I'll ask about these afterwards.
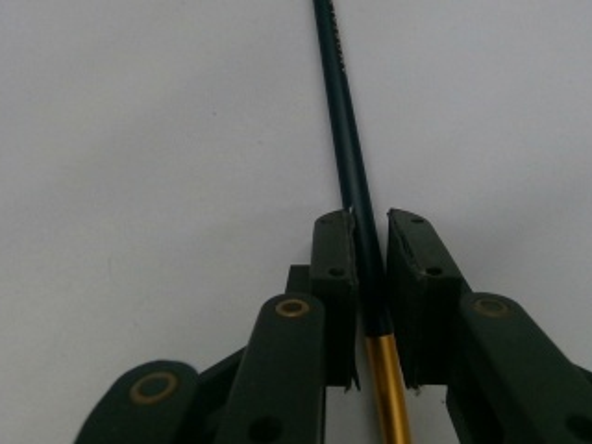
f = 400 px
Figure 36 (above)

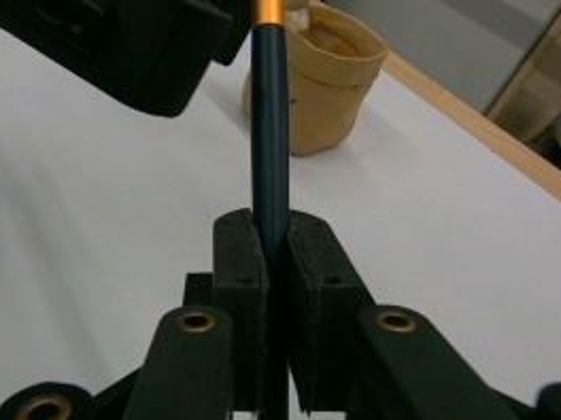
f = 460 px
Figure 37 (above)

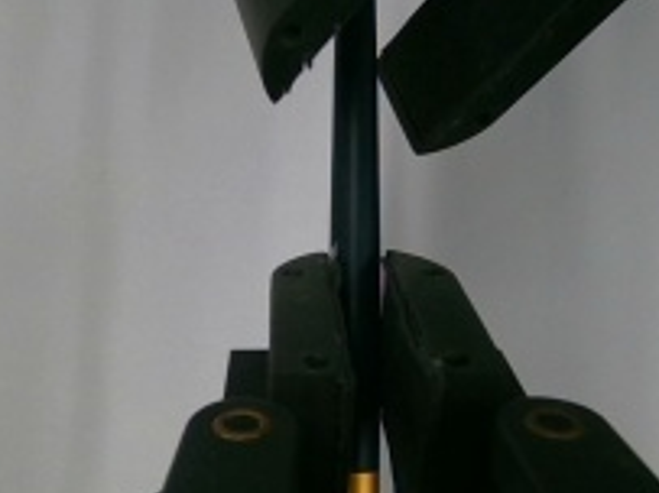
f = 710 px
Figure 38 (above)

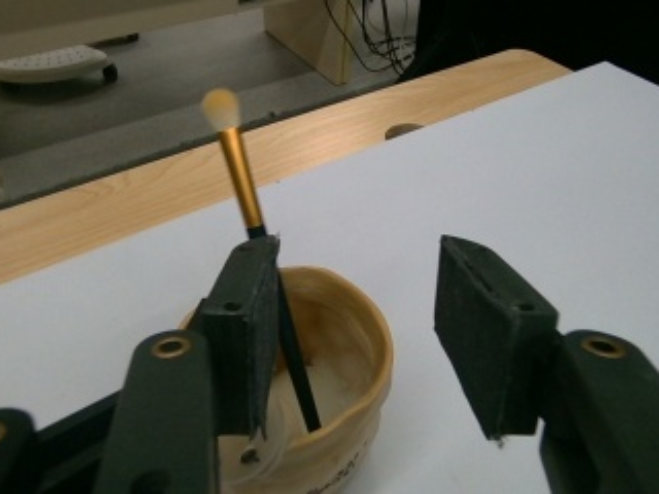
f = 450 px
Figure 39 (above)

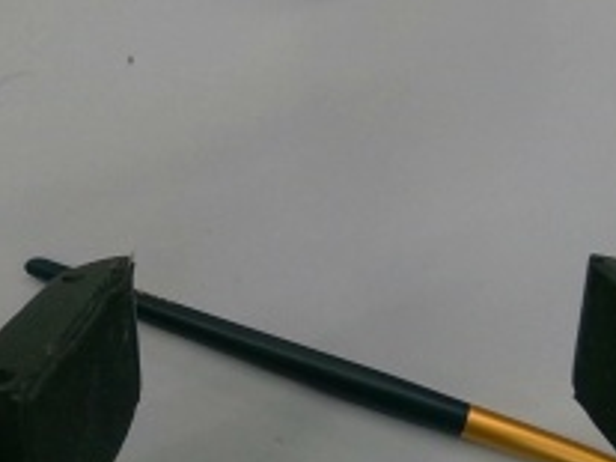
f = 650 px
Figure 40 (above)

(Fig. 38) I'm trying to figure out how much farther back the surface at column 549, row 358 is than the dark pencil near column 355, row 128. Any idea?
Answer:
12 cm
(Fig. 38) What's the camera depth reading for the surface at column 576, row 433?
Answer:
7 cm
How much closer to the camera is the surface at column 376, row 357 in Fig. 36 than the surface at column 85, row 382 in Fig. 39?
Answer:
13 cm
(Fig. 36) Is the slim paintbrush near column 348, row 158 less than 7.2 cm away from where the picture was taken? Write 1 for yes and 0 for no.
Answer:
0
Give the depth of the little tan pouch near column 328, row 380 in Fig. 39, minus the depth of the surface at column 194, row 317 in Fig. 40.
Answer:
6 cm
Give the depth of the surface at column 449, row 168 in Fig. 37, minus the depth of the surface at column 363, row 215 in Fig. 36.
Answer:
27 cm
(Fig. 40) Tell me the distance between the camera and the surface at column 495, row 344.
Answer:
16 cm
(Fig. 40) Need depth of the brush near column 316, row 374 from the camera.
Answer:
15 cm
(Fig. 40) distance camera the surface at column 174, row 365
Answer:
15 cm
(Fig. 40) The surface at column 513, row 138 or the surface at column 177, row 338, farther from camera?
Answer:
the surface at column 513, row 138
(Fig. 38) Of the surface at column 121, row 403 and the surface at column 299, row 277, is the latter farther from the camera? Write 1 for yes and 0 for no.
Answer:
0
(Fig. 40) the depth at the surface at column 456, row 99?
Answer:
20 cm
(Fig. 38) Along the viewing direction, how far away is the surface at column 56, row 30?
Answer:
22 cm
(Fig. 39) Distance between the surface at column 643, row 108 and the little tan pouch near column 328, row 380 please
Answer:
40 cm
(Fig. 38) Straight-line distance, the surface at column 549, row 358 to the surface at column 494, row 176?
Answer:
6 cm
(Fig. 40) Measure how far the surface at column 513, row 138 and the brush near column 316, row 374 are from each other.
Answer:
10 cm
